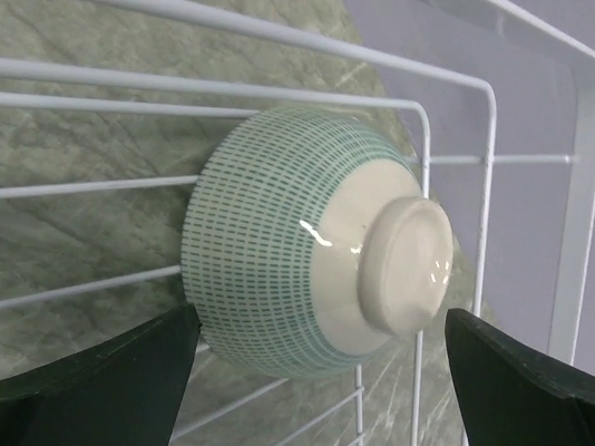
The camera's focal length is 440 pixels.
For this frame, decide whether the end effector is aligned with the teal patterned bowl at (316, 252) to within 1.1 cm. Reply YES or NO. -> NO
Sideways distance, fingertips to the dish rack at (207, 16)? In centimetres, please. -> left by 4.3
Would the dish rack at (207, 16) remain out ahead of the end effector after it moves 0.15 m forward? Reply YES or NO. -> NO
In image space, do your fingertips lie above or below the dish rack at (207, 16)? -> below
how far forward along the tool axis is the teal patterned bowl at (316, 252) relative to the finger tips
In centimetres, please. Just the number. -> 0.9
